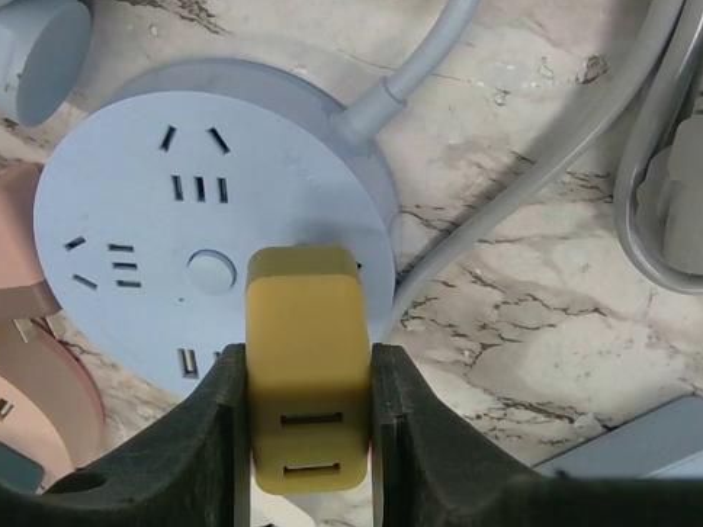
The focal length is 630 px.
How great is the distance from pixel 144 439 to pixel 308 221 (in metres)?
0.091

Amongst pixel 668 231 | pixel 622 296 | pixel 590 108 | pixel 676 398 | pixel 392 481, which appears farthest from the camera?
pixel 676 398

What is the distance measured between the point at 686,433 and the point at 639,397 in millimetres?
20

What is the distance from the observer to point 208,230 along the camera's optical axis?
6.90 inches

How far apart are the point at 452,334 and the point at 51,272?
13.3 centimetres

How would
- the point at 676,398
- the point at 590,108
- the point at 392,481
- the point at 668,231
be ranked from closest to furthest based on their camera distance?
the point at 392,481
the point at 668,231
the point at 590,108
the point at 676,398

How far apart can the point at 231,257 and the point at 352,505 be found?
0.155 metres

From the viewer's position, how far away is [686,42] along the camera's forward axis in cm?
14.4

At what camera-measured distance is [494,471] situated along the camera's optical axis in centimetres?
7.5

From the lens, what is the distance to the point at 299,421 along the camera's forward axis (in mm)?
133

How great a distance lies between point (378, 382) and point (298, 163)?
0.230 ft

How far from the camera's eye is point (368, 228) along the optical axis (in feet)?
0.563

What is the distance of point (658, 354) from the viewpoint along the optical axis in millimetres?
219

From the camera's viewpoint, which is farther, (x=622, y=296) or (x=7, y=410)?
(x=7, y=410)

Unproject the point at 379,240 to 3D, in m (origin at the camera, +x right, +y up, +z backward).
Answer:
(0.008, 0.006, -0.174)

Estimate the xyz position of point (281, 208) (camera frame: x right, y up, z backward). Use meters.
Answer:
(-0.019, 0.015, -0.170)

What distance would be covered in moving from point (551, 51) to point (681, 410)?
0.137 metres

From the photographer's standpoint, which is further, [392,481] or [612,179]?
[612,179]

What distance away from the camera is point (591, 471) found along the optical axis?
0.231 metres

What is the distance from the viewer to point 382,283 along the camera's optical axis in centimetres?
18.1

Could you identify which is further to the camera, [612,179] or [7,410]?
[7,410]

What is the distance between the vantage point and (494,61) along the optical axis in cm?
17.3

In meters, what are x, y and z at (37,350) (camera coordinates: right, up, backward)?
(-0.119, -0.033, -0.236)
